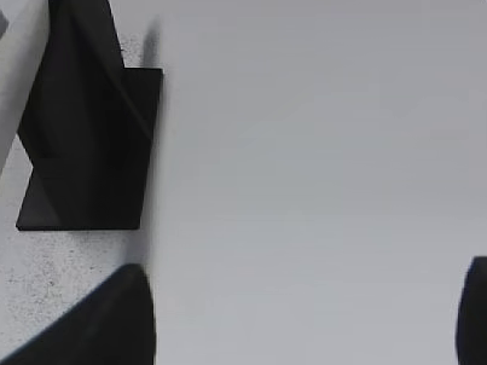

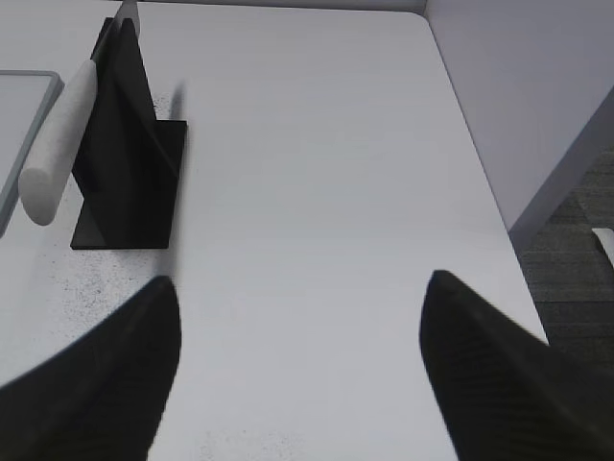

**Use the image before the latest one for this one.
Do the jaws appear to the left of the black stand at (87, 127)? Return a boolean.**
false

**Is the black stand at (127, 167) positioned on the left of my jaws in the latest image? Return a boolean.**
true

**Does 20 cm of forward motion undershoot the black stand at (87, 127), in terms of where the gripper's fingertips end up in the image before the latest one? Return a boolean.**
true

